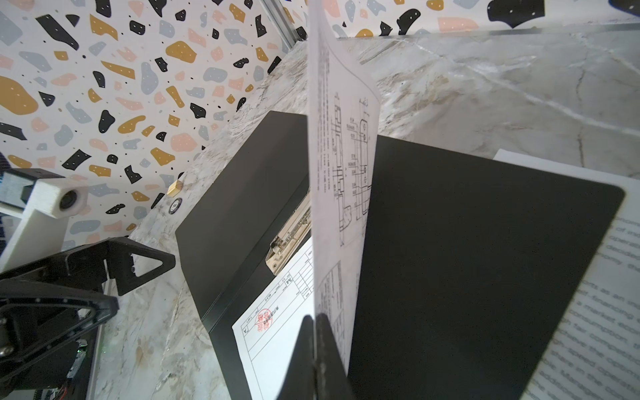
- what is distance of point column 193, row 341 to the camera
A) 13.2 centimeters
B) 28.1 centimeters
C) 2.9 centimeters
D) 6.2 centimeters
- B)
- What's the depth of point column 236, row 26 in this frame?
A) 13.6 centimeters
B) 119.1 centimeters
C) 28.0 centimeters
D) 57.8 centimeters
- D)
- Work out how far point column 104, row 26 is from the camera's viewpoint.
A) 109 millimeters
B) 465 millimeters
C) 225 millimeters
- B)
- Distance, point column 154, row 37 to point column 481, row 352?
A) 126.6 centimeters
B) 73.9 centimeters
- B)
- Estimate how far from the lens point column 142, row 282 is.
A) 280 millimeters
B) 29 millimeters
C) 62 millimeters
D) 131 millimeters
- A)
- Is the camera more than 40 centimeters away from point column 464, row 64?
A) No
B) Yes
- A)
